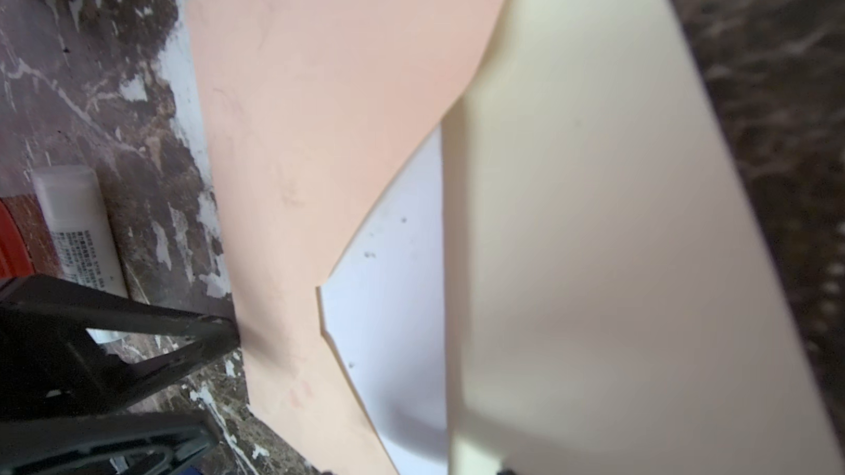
Query: In standard image coordinates, where y grows downward, which of the white tube @ x=79, y=225 or the letter @ x=393, y=300 has the larger y value?
Result: the letter
Query: If detections are sorted by top-left-origin y in ascending order, which comes first, the letter @ x=393, y=300 or the white tube @ x=79, y=225?
Result: the white tube
Query: Is the x-value of the letter @ x=393, y=300 larger than that of the white tube @ x=79, y=225 in the image?
Result: yes
Query: Swinging the camera right or left: which one points it more away from the white tube @ x=79, y=225?
Result: right
